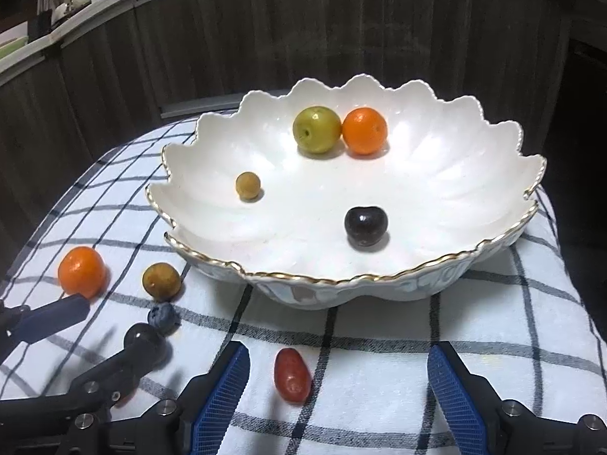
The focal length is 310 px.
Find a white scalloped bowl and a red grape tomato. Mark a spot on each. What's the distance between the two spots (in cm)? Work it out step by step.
White scalloped bowl: pixel (509, 156), depth ≈ 19.9 cm
Red grape tomato: pixel (290, 376), depth ≈ 14.2 cm
Offset across the image ≈ 20.4 cm
Depth offset = 19.9 - 14.2 = 5.7 cm
Total distance = √(offset across the image² + depth offset²) = √(20.4² + 5.7²) = 21.2 cm
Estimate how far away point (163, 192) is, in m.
0.176
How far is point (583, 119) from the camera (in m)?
0.403
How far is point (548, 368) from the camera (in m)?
0.137
